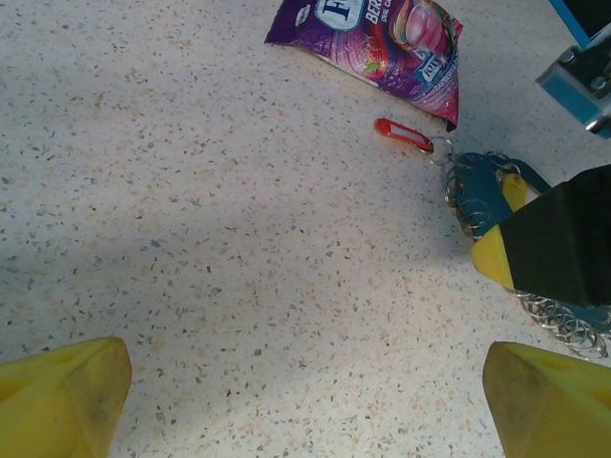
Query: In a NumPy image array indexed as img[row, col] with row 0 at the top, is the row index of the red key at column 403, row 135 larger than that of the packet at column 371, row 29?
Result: yes
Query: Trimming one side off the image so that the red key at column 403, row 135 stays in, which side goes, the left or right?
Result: left
